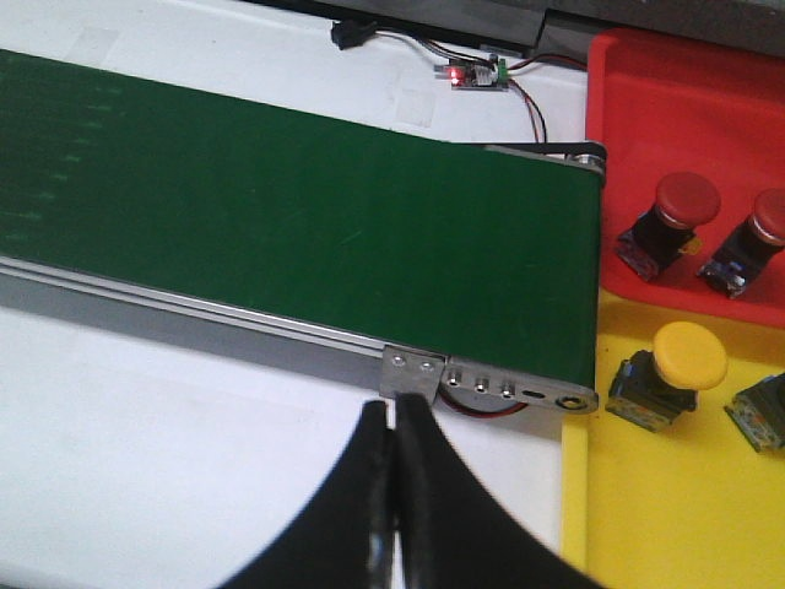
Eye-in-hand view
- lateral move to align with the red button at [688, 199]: right 17.3 cm
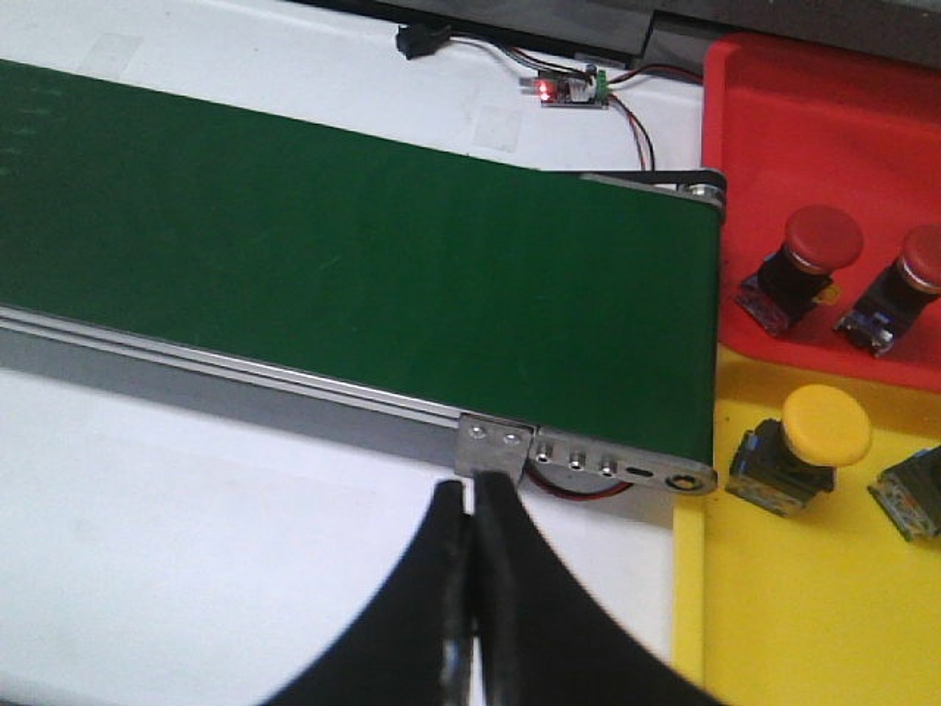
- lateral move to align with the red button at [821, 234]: right 17.1 cm
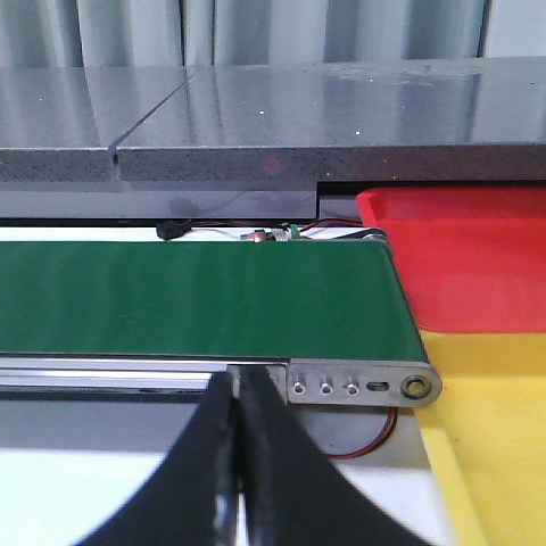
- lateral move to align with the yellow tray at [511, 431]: right 16.5 cm
